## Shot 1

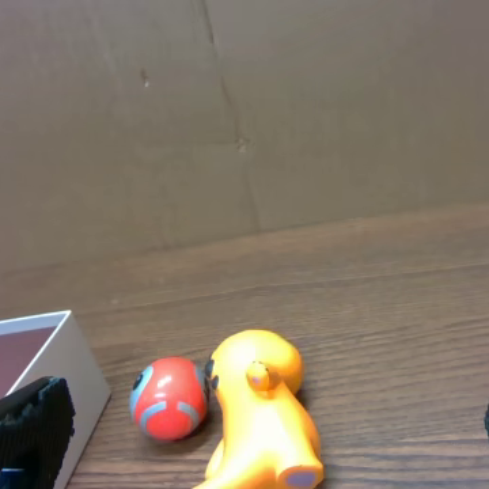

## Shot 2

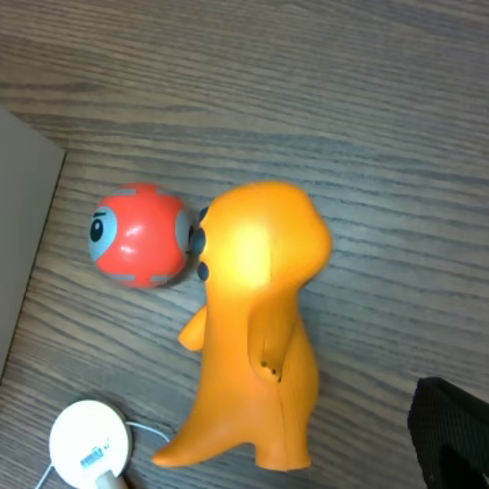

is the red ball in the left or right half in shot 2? left
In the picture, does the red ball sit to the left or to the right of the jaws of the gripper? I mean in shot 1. left
